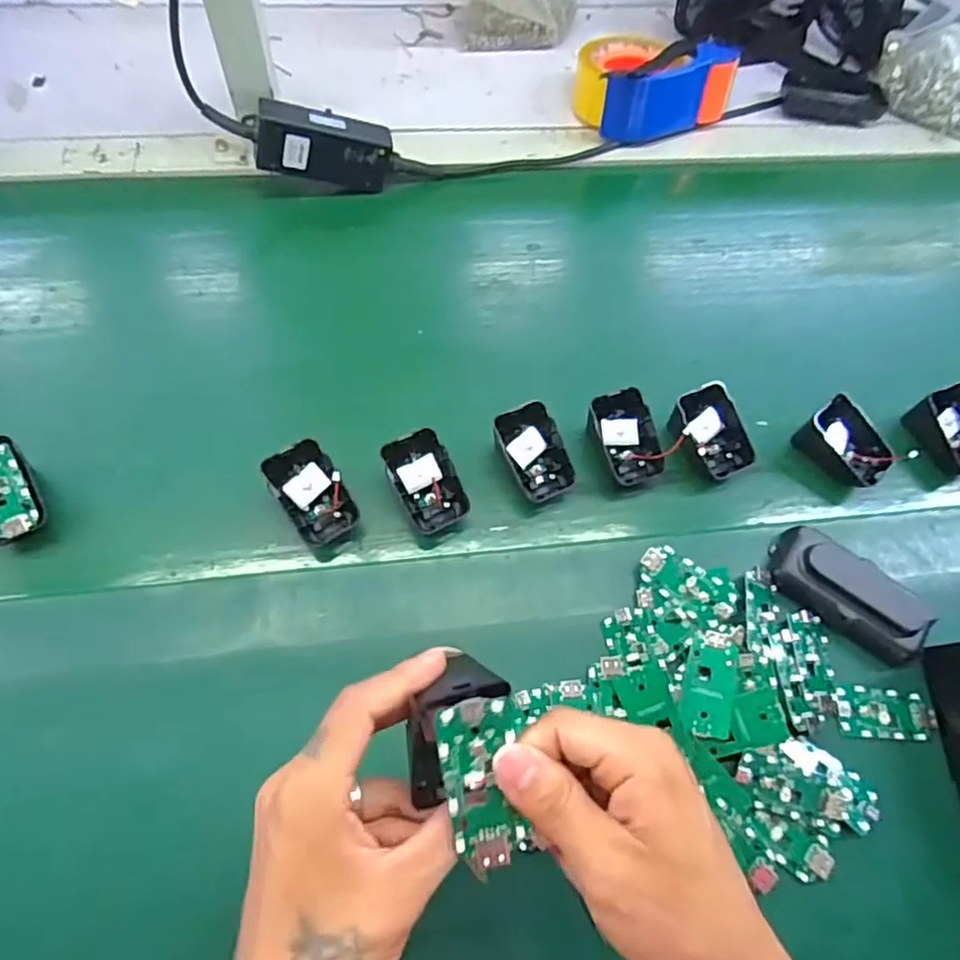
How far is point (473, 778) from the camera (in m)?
0.259
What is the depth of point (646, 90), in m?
0.624
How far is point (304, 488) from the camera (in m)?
0.420
